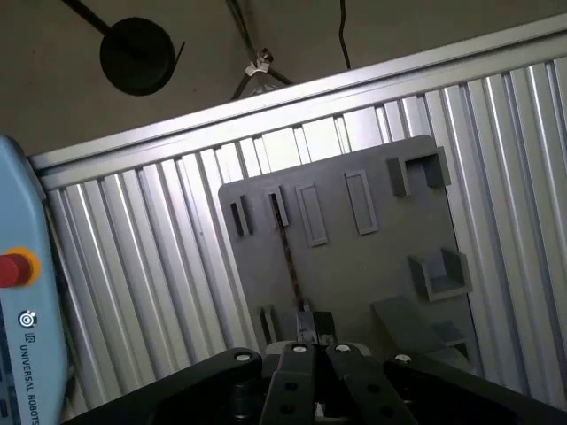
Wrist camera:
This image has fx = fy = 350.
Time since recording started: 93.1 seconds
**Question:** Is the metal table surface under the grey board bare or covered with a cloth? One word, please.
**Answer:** Bare

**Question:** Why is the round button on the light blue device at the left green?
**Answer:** It's actually red, not green.

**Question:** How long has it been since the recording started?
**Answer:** It has been 93.1 seconds since the recording started.

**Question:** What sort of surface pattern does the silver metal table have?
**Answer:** It has long parallel ridges and grooves running across it.

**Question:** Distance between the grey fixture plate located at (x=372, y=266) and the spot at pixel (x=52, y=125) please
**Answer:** About 1241 millimeters

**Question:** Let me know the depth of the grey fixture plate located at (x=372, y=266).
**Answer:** About 330 millimeters

